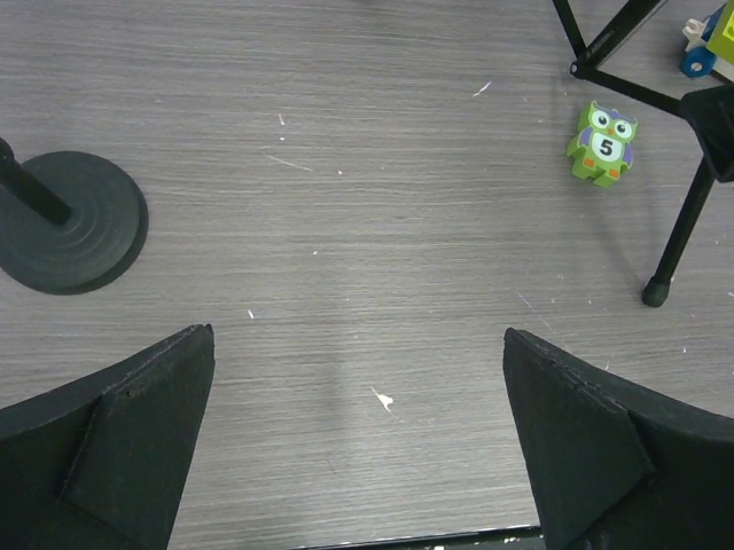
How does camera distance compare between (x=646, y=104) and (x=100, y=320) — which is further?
(x=646, y=104)

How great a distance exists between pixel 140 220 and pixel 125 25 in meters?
0.179

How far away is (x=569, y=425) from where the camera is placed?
10.1 centimetres

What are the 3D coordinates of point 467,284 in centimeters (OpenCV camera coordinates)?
(8.3, 0.8, 41.1)

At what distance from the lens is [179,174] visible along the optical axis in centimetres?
39.4

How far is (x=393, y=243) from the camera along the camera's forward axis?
0.409 metres

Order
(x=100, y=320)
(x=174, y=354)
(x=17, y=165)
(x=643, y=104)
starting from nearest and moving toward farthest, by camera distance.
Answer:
1. (x=174, y=354)
2. (x=17, y=165)
3. (x=100, y=320)
4. (x=643, y=104)

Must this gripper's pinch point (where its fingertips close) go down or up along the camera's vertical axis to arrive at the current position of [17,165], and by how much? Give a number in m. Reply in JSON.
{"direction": "up", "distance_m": 0.082}

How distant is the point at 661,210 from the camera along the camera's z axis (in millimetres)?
457

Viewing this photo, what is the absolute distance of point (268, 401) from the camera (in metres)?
0.366

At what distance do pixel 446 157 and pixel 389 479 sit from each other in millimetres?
269

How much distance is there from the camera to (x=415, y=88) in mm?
445

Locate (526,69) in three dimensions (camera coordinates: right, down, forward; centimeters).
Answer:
(15.1, -19.5, 46.9)

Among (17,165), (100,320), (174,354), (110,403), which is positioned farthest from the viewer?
(100,320)

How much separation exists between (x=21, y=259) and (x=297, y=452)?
24.0 centimetres

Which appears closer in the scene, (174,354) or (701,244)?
(174,354)

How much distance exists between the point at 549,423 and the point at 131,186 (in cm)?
35.5

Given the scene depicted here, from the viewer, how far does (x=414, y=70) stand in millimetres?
449

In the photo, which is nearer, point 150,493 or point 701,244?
point 150,493

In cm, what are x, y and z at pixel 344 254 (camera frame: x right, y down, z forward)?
(-1.8, -1.6, 40.0)

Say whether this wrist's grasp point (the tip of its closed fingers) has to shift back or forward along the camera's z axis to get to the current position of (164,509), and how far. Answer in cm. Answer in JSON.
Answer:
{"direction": "back", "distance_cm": 3.7}

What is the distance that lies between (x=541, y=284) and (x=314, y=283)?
0.631ft

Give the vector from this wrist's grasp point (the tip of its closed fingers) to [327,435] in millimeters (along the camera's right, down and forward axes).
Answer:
(-27, 101, 218)

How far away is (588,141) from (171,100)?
1.183 ft

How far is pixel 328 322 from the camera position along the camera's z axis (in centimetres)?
38.6

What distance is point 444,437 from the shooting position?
38.0cm

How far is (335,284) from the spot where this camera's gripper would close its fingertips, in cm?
24.5
